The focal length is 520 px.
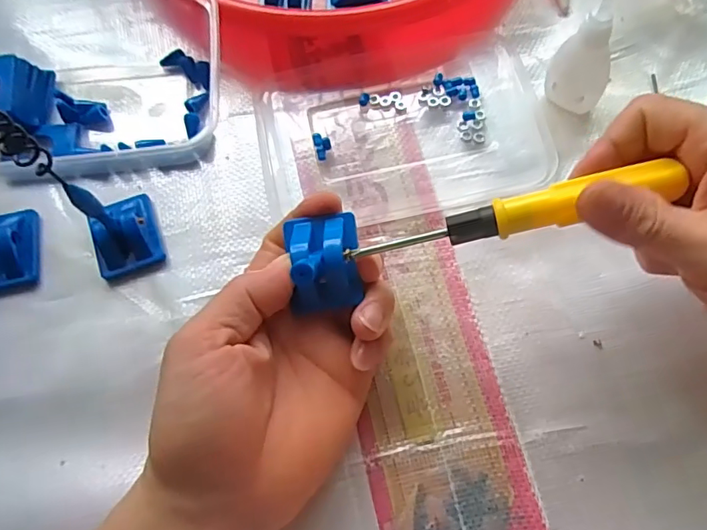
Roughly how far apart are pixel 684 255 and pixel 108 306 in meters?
0.280

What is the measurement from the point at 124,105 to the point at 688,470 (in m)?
0.387

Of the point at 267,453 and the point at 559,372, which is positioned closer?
the point at 267,453

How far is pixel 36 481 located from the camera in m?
0.261

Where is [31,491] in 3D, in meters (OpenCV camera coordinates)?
(-0.147, 0.105, 0.258)

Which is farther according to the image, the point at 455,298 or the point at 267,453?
the point at 455,298

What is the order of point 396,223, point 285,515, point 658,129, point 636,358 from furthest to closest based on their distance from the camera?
1. point 396,223
2. point 636,358
3. point 285,515
4. point 658,129

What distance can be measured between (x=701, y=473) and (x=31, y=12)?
1.650ft

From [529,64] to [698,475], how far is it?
0.846ft

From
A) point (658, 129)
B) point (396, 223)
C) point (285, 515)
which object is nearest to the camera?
point (658, 129)

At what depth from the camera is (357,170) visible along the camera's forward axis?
31.5 cm

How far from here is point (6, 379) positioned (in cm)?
28.7

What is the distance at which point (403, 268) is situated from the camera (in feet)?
0.940

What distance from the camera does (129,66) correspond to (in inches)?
14.77

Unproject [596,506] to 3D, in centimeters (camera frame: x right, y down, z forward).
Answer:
(11.4, 11.3, 23.1)

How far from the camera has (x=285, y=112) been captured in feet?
1.083

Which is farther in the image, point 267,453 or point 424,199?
point 424,199

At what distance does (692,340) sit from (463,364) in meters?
0.119

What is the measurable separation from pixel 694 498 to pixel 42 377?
32.5 centimetres

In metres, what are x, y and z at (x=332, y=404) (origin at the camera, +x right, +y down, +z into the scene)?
(-0.008, 0.061, 0.229)

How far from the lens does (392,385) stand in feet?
0.859

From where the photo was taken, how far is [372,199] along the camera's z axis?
1.007 ft

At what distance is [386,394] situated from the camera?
0.855 ft
